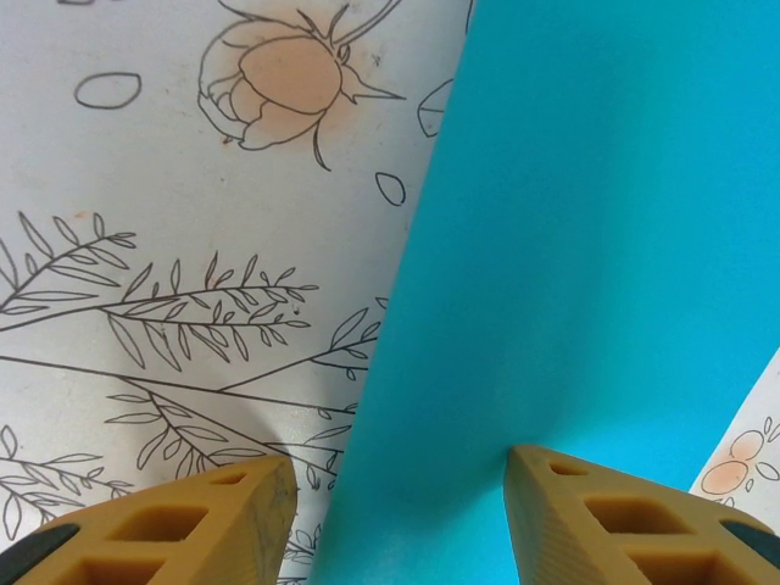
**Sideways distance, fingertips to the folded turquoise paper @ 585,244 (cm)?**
right 3.1

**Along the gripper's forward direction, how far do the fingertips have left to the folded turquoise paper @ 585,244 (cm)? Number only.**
0.6

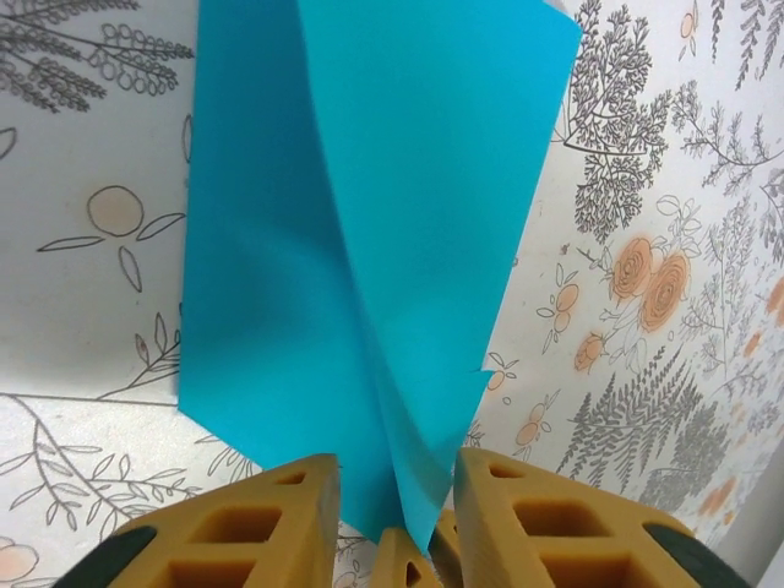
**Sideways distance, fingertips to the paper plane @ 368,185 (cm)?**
left 0.7

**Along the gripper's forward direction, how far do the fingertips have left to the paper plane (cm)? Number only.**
3.9

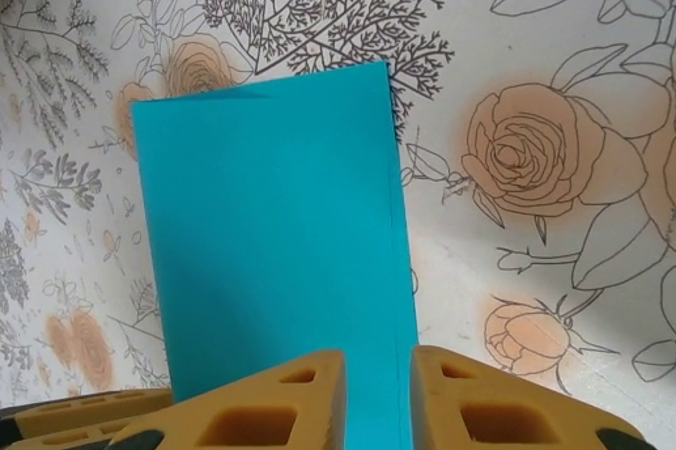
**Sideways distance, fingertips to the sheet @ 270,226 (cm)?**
left 3.0

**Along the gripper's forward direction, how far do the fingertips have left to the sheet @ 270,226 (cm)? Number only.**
5.6

